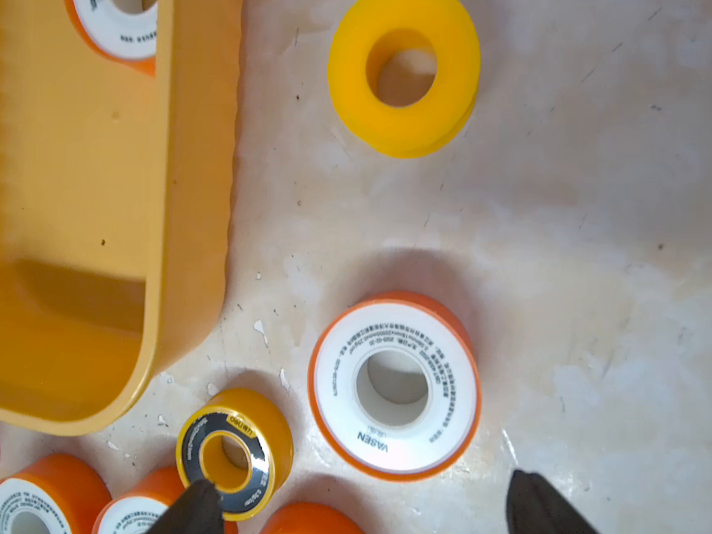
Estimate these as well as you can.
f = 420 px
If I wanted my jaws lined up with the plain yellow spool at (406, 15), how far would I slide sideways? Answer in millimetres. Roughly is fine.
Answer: Right: 13 mm
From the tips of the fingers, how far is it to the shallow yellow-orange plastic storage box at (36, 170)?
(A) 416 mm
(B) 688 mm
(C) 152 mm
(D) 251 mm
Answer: D
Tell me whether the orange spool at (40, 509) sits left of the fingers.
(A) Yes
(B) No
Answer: A
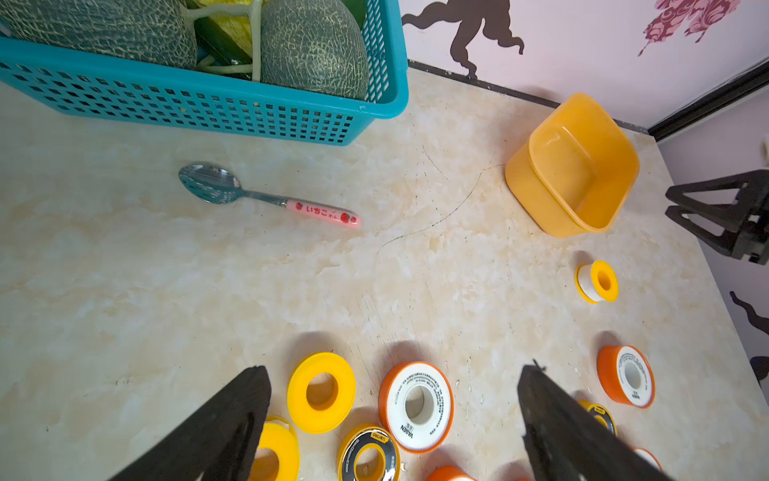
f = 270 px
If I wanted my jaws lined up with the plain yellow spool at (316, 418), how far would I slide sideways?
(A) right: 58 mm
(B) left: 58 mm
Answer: B
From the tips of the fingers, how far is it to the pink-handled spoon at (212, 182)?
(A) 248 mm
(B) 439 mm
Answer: A
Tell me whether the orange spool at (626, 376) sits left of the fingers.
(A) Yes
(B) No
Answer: B
